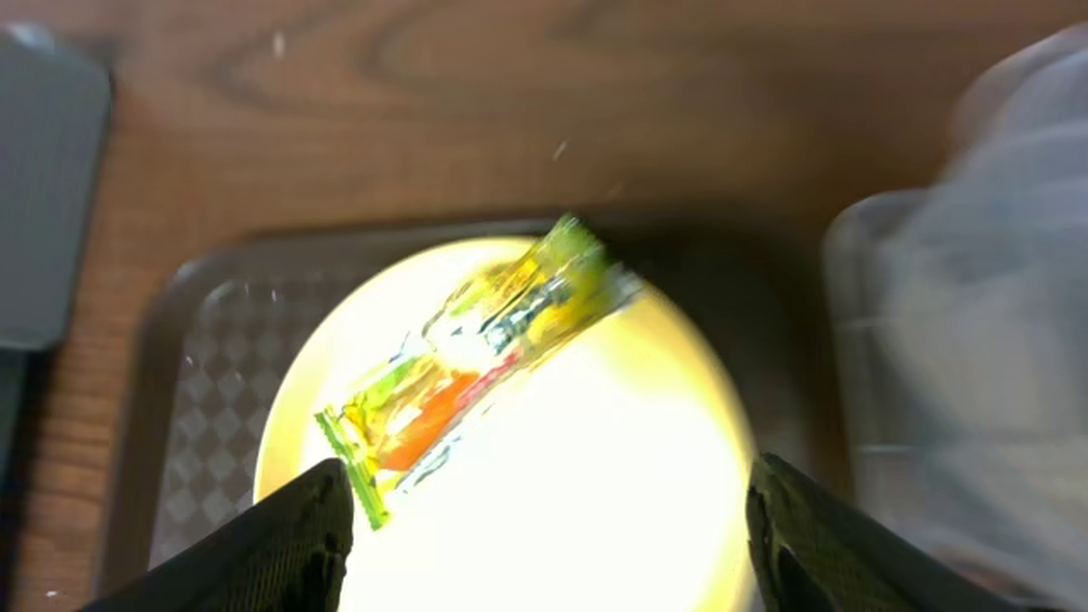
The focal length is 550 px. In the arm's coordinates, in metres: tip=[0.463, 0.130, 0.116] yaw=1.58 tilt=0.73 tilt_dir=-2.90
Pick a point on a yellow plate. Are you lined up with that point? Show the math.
Yellow plate: pixel (575, 515)
Going straight down, the gripper lands at: (602, 481)
Offset right in the picture ≈ -0.010 m
Offset up in the picture ≈ -0.013 m
Picture right, in the arm's axes = (cos(yaw), sin(yaw)) = (cos(1.58), sin(1.58)) = (-0.009, 1.000)
Picture up, in the arm's axes = (-sin(yaw), cos(yaw)) = (-1.000, -0.009)
Move = offset right · picture right + offset up · picture up = -0.010 · (-0.009, 1.000) + (-0.013) · (-1.000, -0.009) = (0.013, -0.010) m
Goal = tip + move = (0.463, 0.130) + (0.013, -0.010) = (0.476, 0.120) m
Length of the move = √(0.013² + (-0.010)²) = 0.016 m
Lined up (within 0.02 m)? 0.016 < 0.02, so yes
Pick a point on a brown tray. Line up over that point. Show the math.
Brown tray: pixel (247, 300)
Going straight down, the gripper lands at: (602, 481)
Offset right in the picture ≈ -0.166 m
Offset up in the picture ≈ 0.079 m
Picture right, in the arm's axes = (cos(yaw), sin(yaw)) = (cos(1.58), sin(1.58)) = (-0.009, 1.000)
Picture up, in the arm's axes = (-sin(yaw), cos(yaw)) = (-1.000, -0.009)
Move = offset right · picture right + offset up · picture up = -0.166 · (-0.009, 1.000) + 0.079 · (-1.000, -0.009) = (-0.078, -0.167) m
Goal = tip + move = (0.463, 0.130) + (-0.078, -0.167) = (0.385, -0.037) m
Length of the move = √((-0.078)² + (-0.167)²) = 0.184 m
Lined up before moving (within 0.02 m)? 0.184 ≥ 0.02, so no
